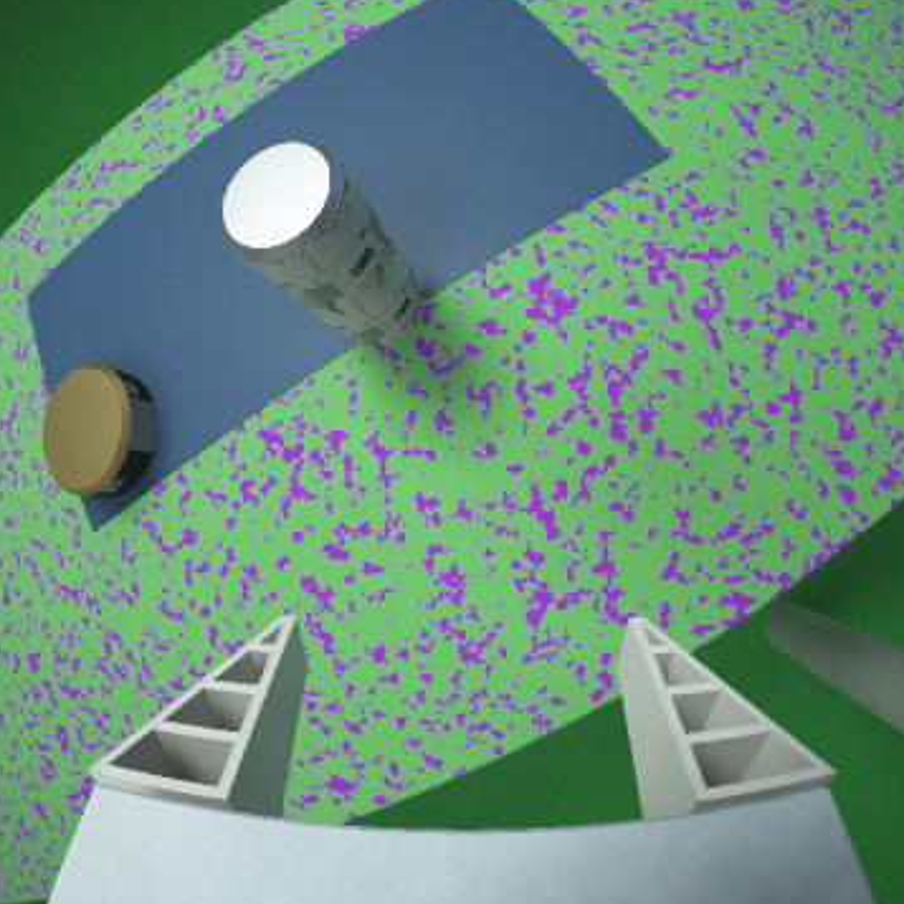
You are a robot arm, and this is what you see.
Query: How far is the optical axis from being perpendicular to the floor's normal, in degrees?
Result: About 78°.
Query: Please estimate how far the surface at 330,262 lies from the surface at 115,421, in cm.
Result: About 19.6 cm.
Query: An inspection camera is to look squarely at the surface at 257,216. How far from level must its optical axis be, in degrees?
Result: About 90°.
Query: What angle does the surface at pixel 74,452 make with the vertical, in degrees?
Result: About 90°.
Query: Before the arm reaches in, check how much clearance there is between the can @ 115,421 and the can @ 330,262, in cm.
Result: About 13.4 cm.
